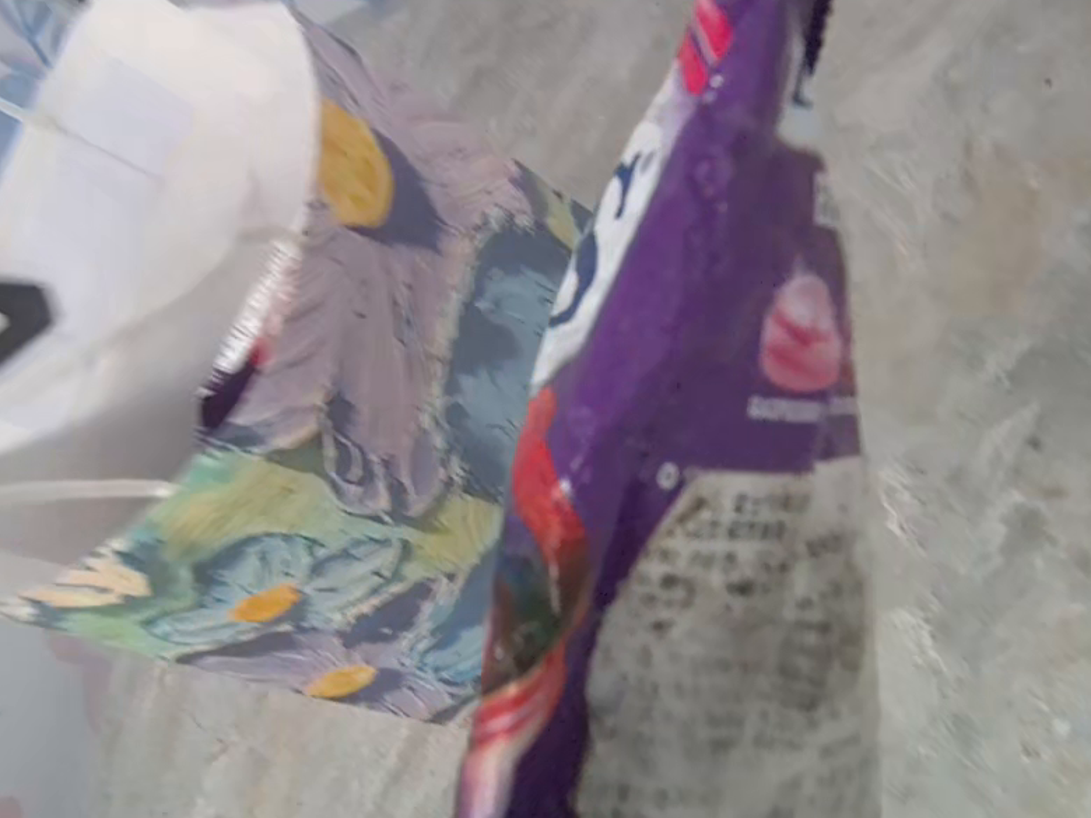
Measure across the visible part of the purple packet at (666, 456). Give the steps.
Physical size ≈ 3.4 cm
Edge pixels: (518, 448), (861, 467)
Size in pixels = √((861 − 518)² + (467 − 448)²) = 344 px
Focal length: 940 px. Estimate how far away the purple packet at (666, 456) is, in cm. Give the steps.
Distance = focal length × physical size ÷ size in pixels = 940 × 3.4 ÷ 344 = 9.3 cm
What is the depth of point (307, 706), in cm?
53.8
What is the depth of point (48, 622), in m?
0.247
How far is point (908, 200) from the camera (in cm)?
39.2
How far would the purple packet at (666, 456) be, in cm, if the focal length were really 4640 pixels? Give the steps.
Distance = focal length × physical size ÷ size in pixels = 4640 × 3.4 ÷ 344 = 45.9 cm
